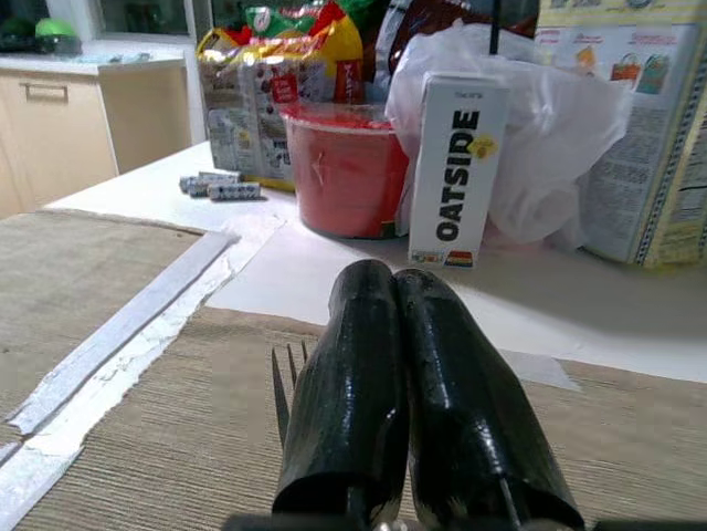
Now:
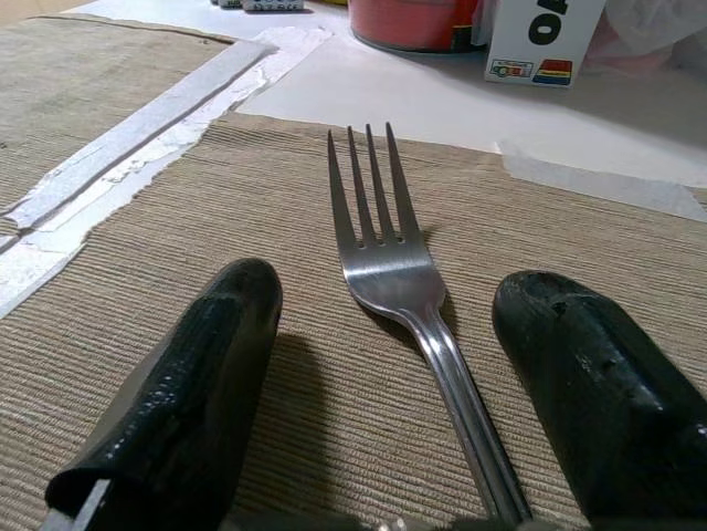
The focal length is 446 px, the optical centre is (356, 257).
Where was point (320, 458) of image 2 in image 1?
out of view
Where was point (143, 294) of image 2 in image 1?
[136, 493]
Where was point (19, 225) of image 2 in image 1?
[22, 431]
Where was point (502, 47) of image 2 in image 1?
[417, 242]
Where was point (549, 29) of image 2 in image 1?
[451, 231]
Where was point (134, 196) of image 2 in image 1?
[123, 395]
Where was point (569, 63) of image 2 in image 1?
[469, 253]
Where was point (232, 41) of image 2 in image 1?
[202, 233]
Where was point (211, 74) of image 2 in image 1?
[184, 267]
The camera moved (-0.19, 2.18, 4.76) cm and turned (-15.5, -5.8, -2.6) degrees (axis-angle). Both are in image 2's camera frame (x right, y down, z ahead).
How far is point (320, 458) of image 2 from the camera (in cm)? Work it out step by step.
In image 1: out of view, so can't triangulate
Depth ~ 8.6 cm
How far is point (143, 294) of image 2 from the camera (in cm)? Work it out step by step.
In image 1: (136, 493)
Lens distortion: small
Corrected for the turn = (136, 493) rotated by (15.5, 5.8, 2.6) degrees = (200, 341)
Parallax in x = 200 - 143 = 57 px
Pixels from centre = 200 - 356 = -156 px
Depth = (focal length * move right - pixels from centre * move ahead) / parallax = (446 * (-0.19) - (-156) * 4.76) / 57 = (-84.74 - (-742.56)) / 57 = 657.82 / 57 = 11.5 cm
